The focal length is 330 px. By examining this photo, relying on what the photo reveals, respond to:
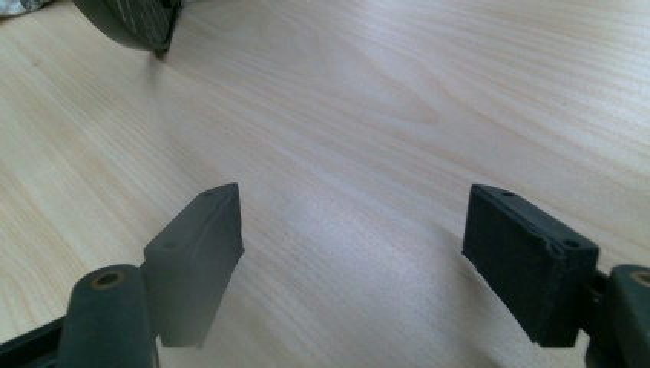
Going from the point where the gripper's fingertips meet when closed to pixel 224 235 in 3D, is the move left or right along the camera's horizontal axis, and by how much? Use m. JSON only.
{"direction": "left", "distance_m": 0.035}

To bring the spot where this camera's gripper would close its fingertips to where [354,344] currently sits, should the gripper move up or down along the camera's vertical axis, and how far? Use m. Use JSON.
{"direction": "down", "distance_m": 0.043}

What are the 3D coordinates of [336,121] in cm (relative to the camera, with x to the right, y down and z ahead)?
(0.5, -2.7, 14.7)

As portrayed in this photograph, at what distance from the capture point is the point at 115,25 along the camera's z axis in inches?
5.39

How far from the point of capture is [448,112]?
0.14 metres

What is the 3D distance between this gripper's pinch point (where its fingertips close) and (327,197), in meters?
0.02

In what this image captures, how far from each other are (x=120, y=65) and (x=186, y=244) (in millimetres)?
163

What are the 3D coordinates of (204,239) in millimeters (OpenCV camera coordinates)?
(-26, 12, 73)

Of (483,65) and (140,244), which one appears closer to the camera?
(140,244)

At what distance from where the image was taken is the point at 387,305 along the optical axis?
107mm

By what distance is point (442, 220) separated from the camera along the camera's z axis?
4.71 inches

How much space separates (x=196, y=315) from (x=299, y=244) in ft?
0.17

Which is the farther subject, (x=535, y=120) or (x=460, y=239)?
(x=535, y=120)

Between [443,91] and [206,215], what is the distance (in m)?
0.12

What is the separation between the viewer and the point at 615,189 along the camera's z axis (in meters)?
0.12

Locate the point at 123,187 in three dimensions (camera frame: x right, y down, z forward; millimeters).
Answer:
(-85, 2, 140)

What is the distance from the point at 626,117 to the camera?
0.442 feet

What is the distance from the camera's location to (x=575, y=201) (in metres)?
0.12

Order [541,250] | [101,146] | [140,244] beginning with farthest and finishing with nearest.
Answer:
[101,146] → [140,244] → [541,250]

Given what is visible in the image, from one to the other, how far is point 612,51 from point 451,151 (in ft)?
0.32

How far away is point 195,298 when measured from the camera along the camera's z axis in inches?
2.72

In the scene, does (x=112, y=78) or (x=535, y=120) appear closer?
(x=535, y=120)

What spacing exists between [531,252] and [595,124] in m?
0.10

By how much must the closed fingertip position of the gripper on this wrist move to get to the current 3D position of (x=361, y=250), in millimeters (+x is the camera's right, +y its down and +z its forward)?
(4, 17, 4)

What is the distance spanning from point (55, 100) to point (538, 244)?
0.718 feet

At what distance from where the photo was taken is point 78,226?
5.22 inches

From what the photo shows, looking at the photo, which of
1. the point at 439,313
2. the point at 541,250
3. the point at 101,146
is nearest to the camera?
the point at 541,250
